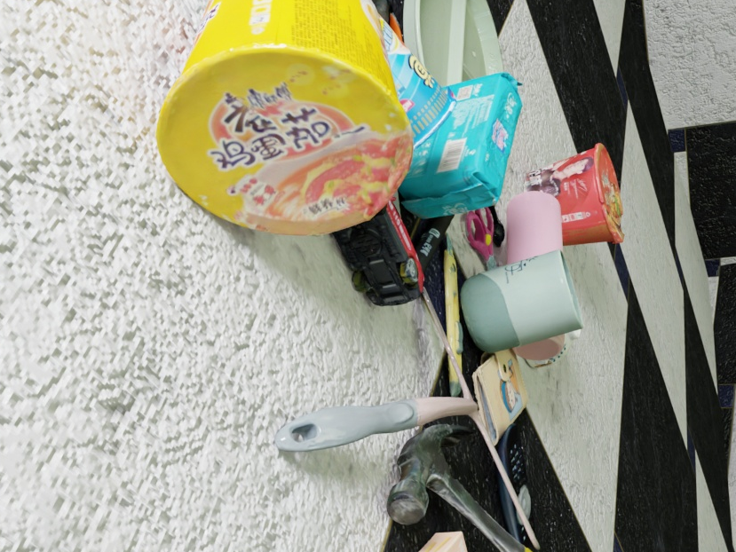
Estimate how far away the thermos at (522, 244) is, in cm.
92.8
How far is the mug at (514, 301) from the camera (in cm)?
82.2
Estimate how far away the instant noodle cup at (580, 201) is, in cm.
111.6
